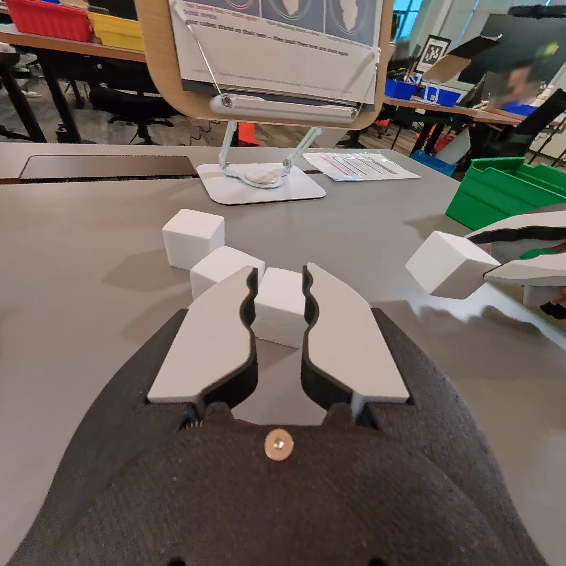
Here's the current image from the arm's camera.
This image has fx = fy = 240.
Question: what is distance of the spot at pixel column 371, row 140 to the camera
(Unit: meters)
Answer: The camera is 4.035 m from the spot at pixel column 371, row 140.

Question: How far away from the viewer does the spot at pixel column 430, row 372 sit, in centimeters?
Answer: About 6.9 cm from the camera.

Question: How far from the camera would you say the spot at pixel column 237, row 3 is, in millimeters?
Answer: The spot at pixel column 237, row 3 sits about 262 mm away.

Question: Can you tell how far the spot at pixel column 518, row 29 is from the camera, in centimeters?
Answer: It's 419.4 cm away.

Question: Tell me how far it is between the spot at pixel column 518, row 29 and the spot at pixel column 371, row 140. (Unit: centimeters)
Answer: roughly 335.7 cm

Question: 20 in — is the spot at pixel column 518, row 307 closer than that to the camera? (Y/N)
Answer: Y.

